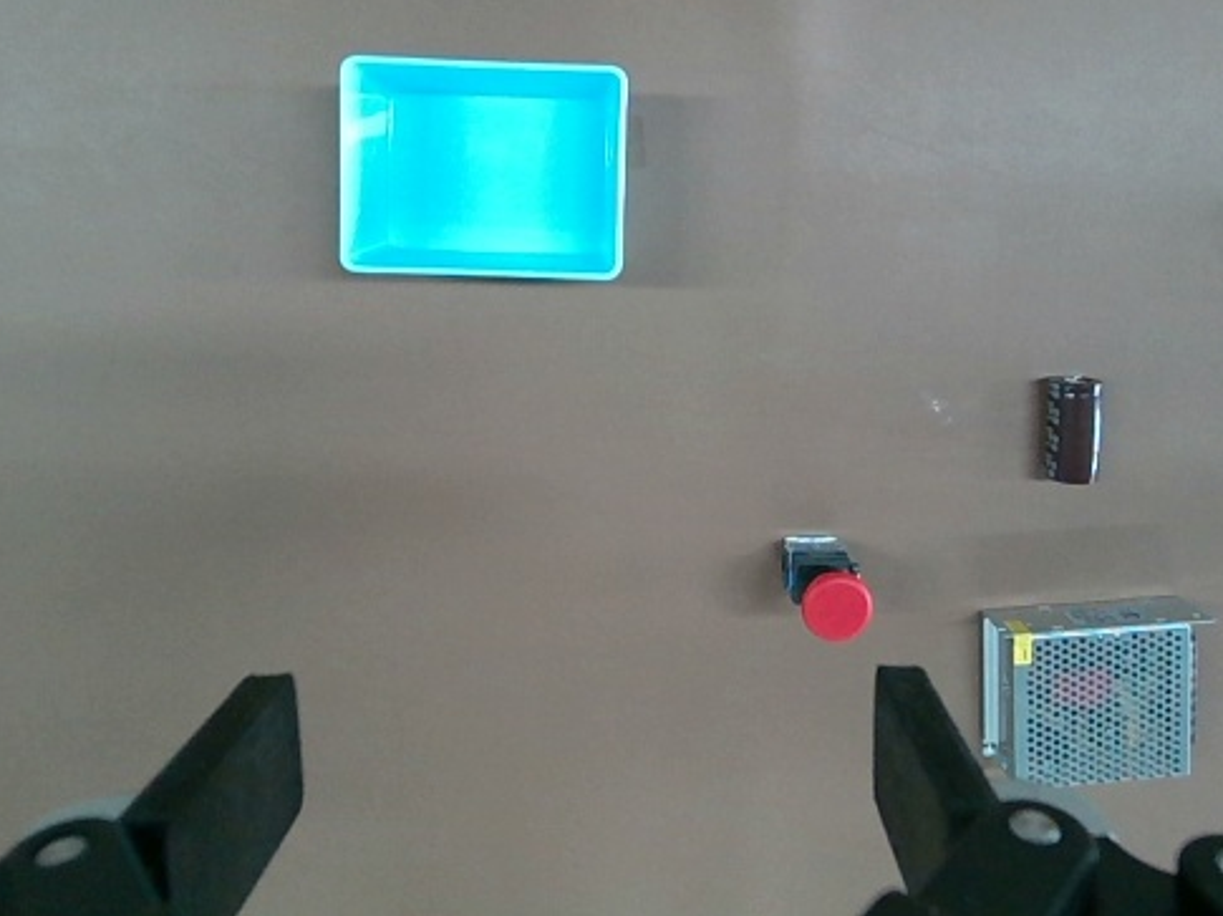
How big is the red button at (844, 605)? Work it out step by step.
Physical span: about 3.9 cm
Endpoints: (803, 605), (873, 605)
Span in the image = 873 - 803 = 70 px
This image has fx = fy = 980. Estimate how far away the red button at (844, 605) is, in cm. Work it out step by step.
Depth = focal length * physical span / span in the image = 980 * 3.9 / 70 = 54.6 cm
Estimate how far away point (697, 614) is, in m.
0.601
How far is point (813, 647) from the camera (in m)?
0.607
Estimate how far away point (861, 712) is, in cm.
61.3
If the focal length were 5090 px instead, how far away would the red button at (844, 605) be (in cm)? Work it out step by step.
Depth = focal length * physical span / span in the image = 5090 * 3.9 / 70 = 283.6 cm
